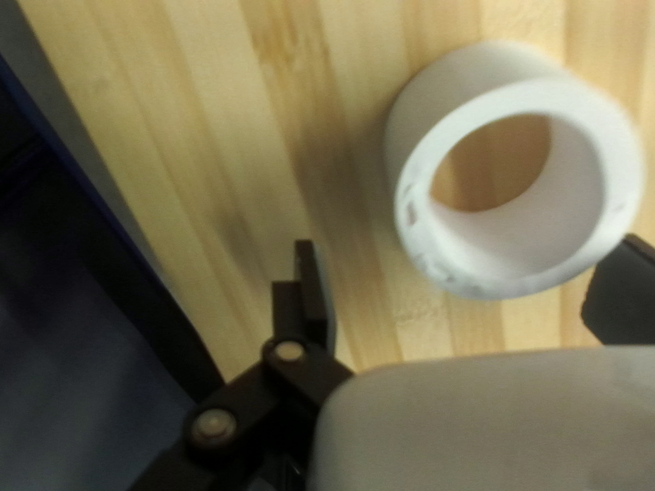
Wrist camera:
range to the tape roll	15.2cm.
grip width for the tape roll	6.2cm.
